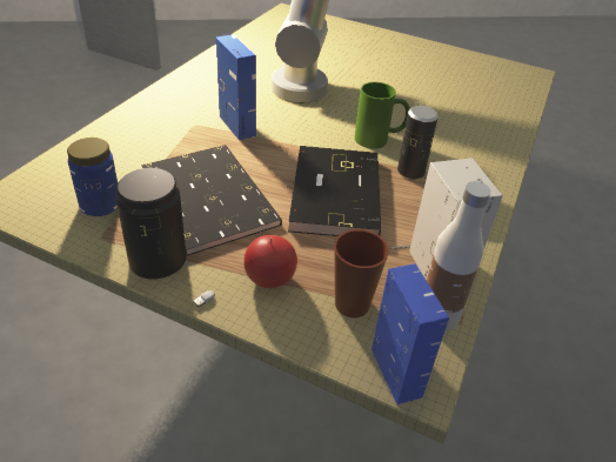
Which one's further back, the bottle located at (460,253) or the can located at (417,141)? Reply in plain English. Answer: It's the can.
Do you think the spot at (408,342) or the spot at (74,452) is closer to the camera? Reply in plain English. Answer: The spot at (408,342), it seems.
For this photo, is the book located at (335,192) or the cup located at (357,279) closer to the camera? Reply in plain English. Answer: I'd say the cup.
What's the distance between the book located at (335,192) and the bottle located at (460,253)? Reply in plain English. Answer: Around 323 millimeters, point to point.
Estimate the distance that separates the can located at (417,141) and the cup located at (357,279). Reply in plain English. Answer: Just about 360 millimeters.
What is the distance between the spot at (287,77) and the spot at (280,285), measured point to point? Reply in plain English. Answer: Estimated: 592 millimeters.
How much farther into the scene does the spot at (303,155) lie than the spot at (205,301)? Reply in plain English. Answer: Around 244 millimeters deeper.
